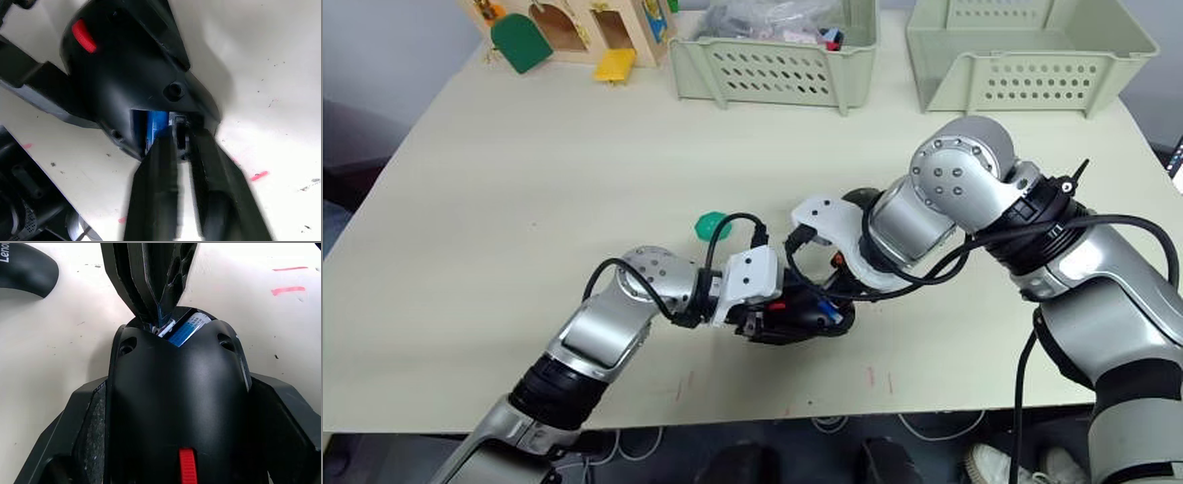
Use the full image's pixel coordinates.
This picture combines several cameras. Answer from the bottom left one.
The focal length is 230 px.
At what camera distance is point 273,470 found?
2.84 inches

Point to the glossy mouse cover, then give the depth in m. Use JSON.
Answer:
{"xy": [4, 268], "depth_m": 0.142}

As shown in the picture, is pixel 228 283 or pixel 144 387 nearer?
pixel 144 387

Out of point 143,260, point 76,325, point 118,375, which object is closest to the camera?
point 143,260

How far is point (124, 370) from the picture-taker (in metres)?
0.090

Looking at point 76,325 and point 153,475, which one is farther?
point 76,325

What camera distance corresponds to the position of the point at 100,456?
2.85 inches

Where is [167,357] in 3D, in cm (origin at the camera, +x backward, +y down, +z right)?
(-8.9, -0.2, 0.3)

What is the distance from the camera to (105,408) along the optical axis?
0.083 m

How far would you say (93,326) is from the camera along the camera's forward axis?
0.135m

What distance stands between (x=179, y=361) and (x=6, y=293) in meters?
0.146

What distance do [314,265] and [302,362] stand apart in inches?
3.32

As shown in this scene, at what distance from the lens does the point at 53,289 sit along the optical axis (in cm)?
15.6

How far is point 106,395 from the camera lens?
8.5cm

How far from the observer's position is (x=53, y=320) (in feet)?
0.460

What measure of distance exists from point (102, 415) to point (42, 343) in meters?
0.077

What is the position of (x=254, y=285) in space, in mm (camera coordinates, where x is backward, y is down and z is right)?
(-147, -50, 61)

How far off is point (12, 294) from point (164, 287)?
132 mm
